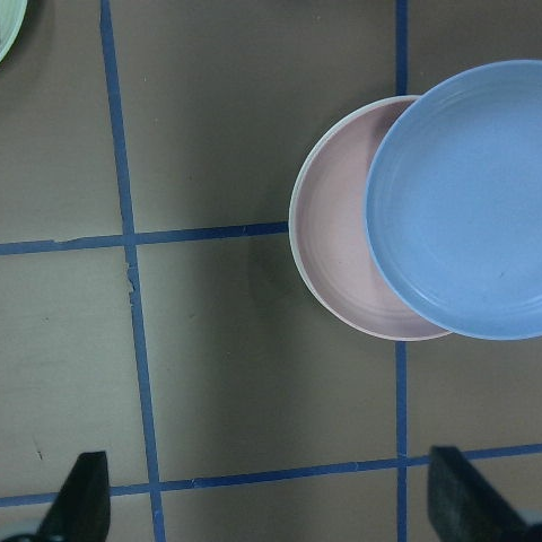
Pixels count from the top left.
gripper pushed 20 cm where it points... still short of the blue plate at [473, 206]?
yes
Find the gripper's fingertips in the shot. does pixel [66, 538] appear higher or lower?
lower
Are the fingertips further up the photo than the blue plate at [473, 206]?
no
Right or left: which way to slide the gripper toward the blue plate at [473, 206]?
right
